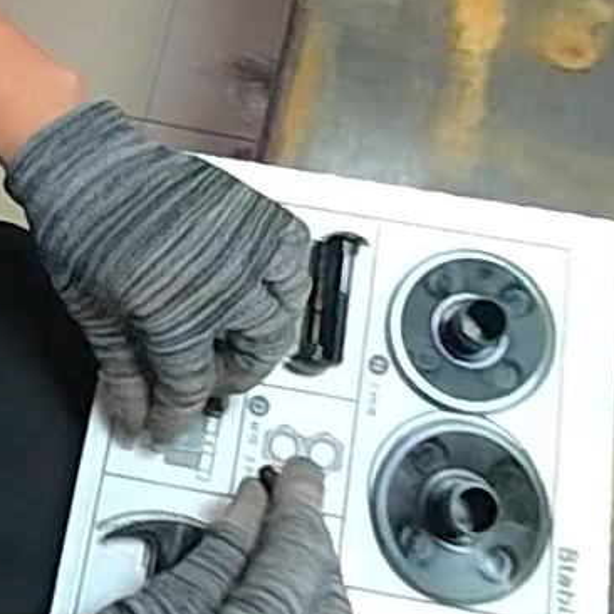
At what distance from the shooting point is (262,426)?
0.420m

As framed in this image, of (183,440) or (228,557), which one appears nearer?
(228,557)

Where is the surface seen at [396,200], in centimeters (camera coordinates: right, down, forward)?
(4.2, -5.1, 44.8)

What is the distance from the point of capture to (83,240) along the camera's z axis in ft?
1.138

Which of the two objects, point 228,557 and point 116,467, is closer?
point 228,557

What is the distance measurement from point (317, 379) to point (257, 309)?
8.3 cm

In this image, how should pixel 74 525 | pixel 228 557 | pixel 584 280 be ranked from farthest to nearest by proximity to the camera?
pixel 584 280 > pixel 74 525 > pixel 228 557

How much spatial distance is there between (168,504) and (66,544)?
46 millimetres

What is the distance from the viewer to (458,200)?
0.451 metres

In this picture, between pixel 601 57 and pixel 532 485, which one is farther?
pixel 601 57

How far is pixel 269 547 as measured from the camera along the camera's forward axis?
327 millimetres

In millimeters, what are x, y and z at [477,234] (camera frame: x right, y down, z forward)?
(78, -35, 446)

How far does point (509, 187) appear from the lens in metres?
0.458

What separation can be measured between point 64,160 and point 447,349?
0.189 metres

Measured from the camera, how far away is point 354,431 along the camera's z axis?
0.425 meters

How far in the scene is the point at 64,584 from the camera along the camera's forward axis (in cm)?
39.6

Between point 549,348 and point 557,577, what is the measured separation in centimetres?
9.6

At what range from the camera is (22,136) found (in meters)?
0.370

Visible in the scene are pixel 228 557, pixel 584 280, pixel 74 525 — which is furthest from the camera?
pixel 584 280

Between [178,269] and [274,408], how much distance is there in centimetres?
10.3

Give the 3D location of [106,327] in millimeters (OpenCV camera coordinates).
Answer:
(-80, 8, 371)

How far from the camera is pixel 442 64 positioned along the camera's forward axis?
0.472 meters
